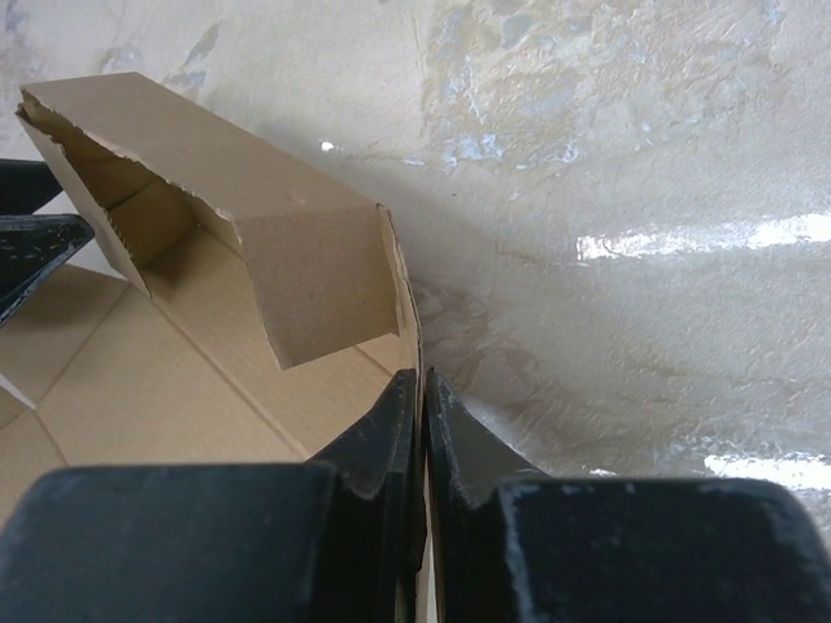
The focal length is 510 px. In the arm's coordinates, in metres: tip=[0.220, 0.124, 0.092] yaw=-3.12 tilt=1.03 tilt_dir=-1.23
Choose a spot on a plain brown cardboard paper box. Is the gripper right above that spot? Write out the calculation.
Plain brown cardboard paper box: at (257, 245)
Spot straight below the gripper: (510, 372)
Gap right in the image ≈ -0.043 m
Gap up in the image ≈ 0.040 m
Image right, in the arm's axes = (cos(yaw), sin(yaw)) = (cos(-3.12), sin(-3.12)) = (-1.000, -0.022)
Image up, in the arm's axes = (-sin(yaw), cos(yaw)) = (0.022, -1.000)
Move = gap right · image right + gap up · image up = -0.043 · (-1.000, -0.022) + 0.040 · (0.022, -1.000) = (0.044, -0.039) m
Target = tip + move = (0.220, 0.124) + (0.044, -0.039) = (0.264, 0.085) m
Length of the move = √(0.044² + (-0.039)²) = 0.059 m
Lined up (within 0.02 m)? 0.059 ≥ 0.02, so no
